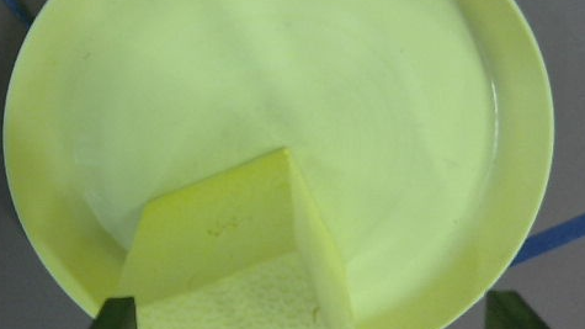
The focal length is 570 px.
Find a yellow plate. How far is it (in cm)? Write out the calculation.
Pixel: (255, 20)
Edges: (17, 66), (549, 162)
Size in pixels = √((549 - 17)² + (162 - 66)²) = 541 px
True size ≈ 20.7 cm
Depth = focal length × true size / size in pixels = 570 × 20.7 / 541 = 21.8 cm
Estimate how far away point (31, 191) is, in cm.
22.4
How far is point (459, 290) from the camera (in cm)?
24.4
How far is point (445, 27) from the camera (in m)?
0.209
